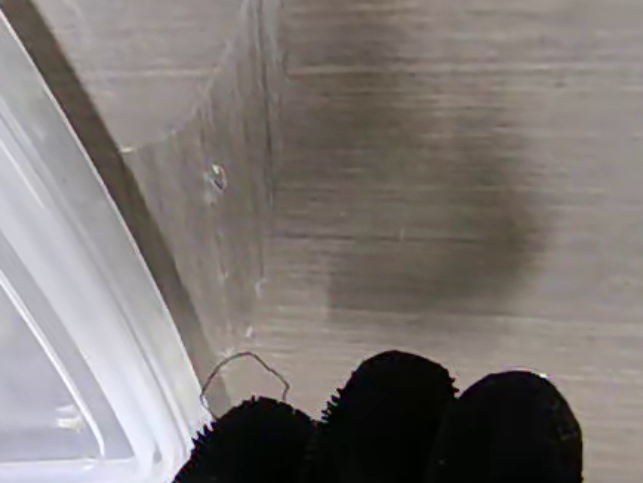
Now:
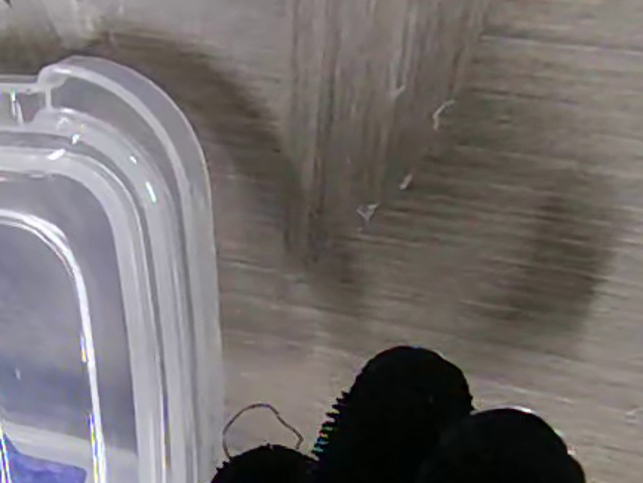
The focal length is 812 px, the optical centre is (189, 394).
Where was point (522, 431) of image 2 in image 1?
on the gripper
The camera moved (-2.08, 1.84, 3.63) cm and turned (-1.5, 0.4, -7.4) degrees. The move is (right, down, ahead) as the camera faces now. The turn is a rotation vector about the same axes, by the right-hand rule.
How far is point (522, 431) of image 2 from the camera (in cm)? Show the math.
Match in image 1: it moves with the camera, so can't triangulate
Depth ≈ 10.5 cm
